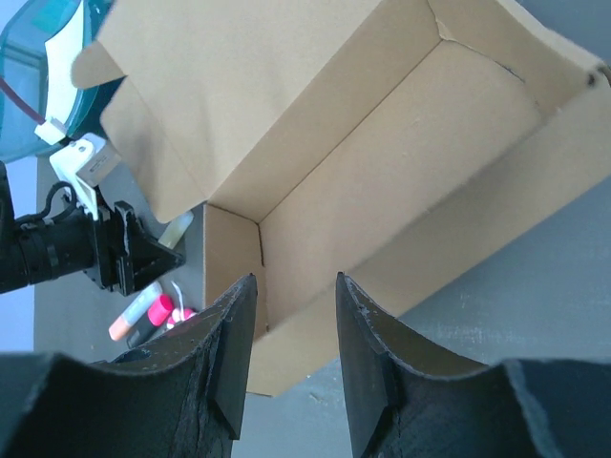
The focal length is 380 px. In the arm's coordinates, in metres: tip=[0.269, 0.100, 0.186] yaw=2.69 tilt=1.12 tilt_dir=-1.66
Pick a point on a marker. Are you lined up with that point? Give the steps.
Marker: pixel (162, 307)
Going straight down, the gripper lands at: (429, 283)
Error right in the image ≈ -0.323 m
Error up in the image ≈ -0.033 m
Image right, in the arm's axes = (cos(yaw), sin(yaw)) = (cos(2.69), sin(2.69)) = (-0.900, 0.436)
Image up, in the arm's axes = (-sin(yaw), cos(yaw)) = (-0.436, -0.900)
Move = error right × image right + error up × image up = -0.323 × (-0.900, 0.436) + (-0.033) × (-0.436, -0.900) = (0.305, -0.111) m
Target = tip + move = (0.269, 0.100) + (0.305, -0.111) = (0.574, -0.011) m
Length of the move = √(0.305² + (-0.111)²) = 0.325 m
Lined up (within 0.02 m)? 0.325 ≥ 0.02, so no
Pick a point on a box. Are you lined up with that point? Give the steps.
Box: pixel (380, 142)
Going straight down, the gripper lands at: (429, 283)
Error right in the image ≈ -0.034 m
Error up in the image ≈ 0.117 m
Image right, in the arm's axes = (cos(yaw), sin(yaw)) = (cos(2.69), sin(2.69)) = (-0.900, 0.436)
Image up, in the arm's axes = (-sin(yaw), cos(yaw)) = (-0.436, -0.900)
Move = error right × image right + error up × image up = -0.034 × (-0.900, 0.436) + 0.117 × (-0.436, -0.900) = (-0.020, -0.120) m
Target = tip + move = (0.269, 0.100) + (-0.020, -0.120) = (0.249, -0.020) m
Length of the move = √((-0.020)² + (-0.120)²) = 0.122 m
Lined up (within 0.02 m)? 0.122 ≥ 0.02, so no
